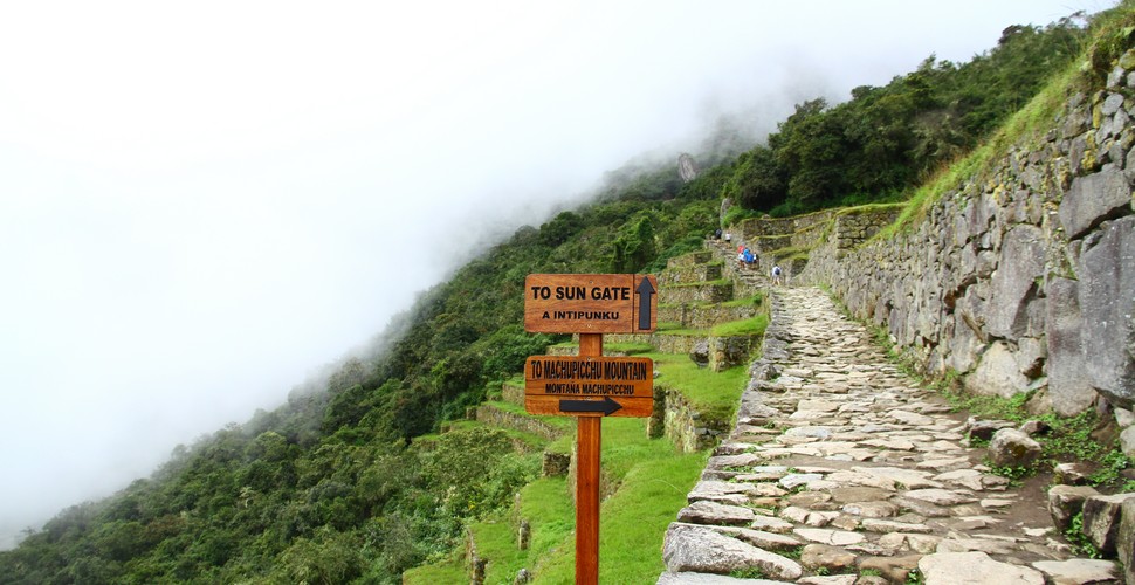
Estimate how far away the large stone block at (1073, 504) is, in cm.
264.5
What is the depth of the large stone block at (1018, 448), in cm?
345.3
